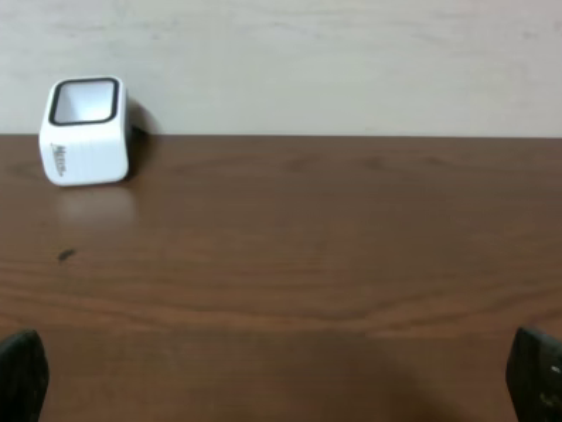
1. Which is nearest the camera out of the surface at (54,14) and the surface at (17,281)?
the surface at (17,281)
2. How much distance separates the camera from the surface at (68,106) (centimetres)?
~50.8 cm
3. Pick the farther one: the surface at (132,296) or the surface at (375,223).
the surface at (375,223)
4. How far away from the viewer does the surface at (279,84) sit (centimetres)?
~58.0 cm
5. What's the z-distance of the surface at (524,248) from the camera (centimetres)?
~40.4 cm
